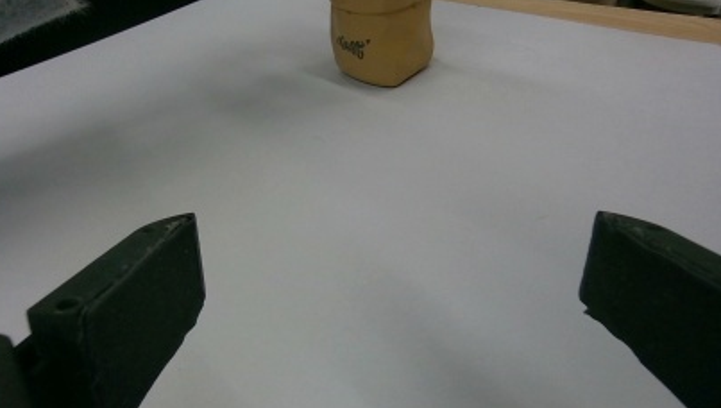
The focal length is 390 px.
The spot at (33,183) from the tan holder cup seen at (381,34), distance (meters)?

0.286 metres

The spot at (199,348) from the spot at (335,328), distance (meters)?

0.062 metres

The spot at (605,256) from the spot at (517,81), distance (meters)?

0.239 metres

